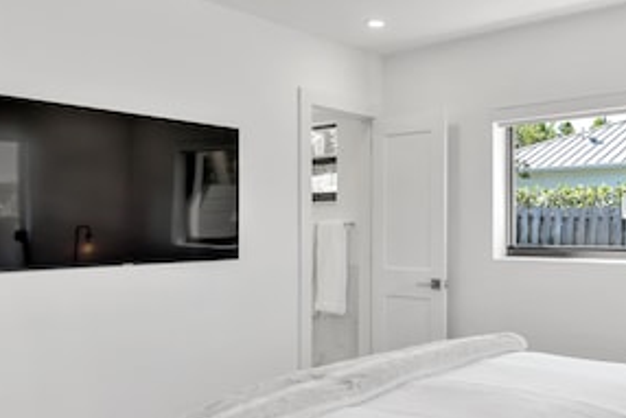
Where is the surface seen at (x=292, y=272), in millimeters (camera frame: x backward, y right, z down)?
(-4134, -99, 387)

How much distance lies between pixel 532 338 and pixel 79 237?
247cm

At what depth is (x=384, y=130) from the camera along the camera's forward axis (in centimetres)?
447

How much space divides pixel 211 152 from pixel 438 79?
1.59 metres

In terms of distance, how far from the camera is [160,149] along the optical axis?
140 inches

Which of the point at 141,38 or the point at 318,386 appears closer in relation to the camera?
the point at 318,386

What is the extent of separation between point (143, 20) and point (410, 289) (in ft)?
7.24

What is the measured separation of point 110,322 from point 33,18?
140 cm

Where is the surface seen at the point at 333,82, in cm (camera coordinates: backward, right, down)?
(-444, 16, -83)

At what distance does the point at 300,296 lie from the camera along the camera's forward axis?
13.6 feet

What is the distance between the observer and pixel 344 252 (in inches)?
195

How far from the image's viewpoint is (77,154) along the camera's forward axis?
10.6 ft

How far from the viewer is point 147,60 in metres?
3.54

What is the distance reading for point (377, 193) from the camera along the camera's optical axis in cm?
454

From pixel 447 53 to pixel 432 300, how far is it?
162 cm

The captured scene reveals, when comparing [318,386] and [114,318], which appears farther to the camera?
[114,318]

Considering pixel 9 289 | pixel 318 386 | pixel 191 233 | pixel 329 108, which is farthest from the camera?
pixel 329 108

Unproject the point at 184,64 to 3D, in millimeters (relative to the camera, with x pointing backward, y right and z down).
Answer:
(-3681, -634, -751)

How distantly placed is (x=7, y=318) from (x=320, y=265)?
2.41 meters

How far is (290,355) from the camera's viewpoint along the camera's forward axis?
4108 millimetres

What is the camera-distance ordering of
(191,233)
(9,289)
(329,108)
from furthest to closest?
1. (329,108)
2. (191,233)
3. (9,289)

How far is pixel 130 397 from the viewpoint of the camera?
3.44m
